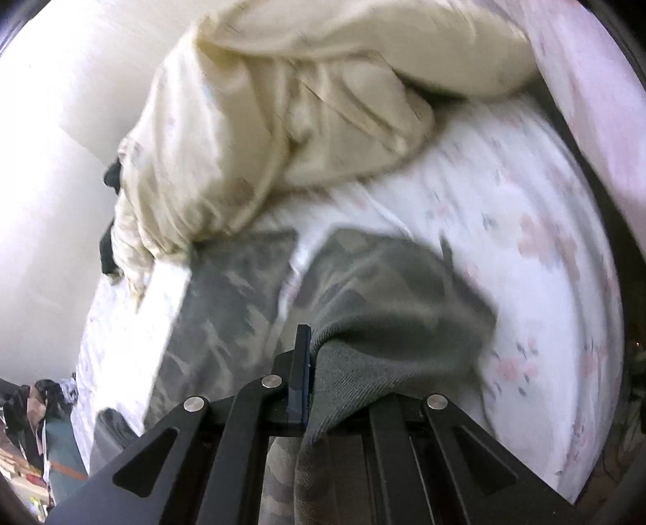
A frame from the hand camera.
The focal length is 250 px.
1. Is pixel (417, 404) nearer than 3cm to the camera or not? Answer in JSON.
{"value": false}
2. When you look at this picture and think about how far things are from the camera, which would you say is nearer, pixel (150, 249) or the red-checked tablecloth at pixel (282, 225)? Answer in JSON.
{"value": null}
